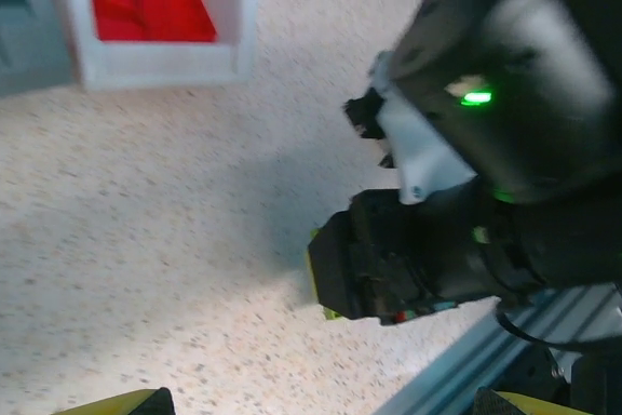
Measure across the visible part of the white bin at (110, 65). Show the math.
True size ≈ 12.2 cm
Edge pixels: (72, 45), (254, 45)
Size in the image = 254 − 72 = 182 px
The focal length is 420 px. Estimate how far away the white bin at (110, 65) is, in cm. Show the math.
Depth = focal length × true size / size in the image = 420 × 12.2 / 182 = 28.2 cm
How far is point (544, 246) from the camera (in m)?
0.15
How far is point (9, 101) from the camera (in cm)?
26.3
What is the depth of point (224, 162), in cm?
32.8
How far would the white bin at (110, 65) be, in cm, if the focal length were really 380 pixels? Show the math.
Depth = focal length × true size / size in the image = 380 × 12.2 / 182 = 25.5 cm
